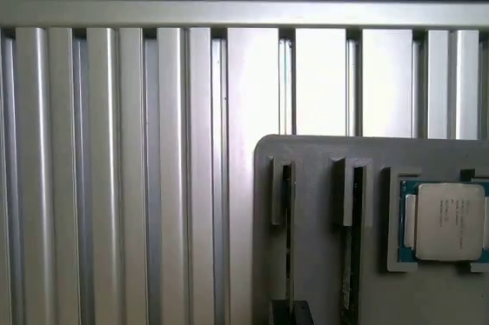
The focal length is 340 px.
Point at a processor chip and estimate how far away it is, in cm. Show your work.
Pixel: (449, 208)
Edge pixels: (449, 261), (451, 184)
Apparent size = √((451 - 449)² + (261 - 184)²) = 77 px
True size ≈ 4.2 cm
Distance = focal length × true size / apparent size = 340 × 4.2 / 77 = 18.5 cm
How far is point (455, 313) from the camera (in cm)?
19.9
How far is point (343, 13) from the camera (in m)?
0.201
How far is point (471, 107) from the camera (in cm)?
20.5
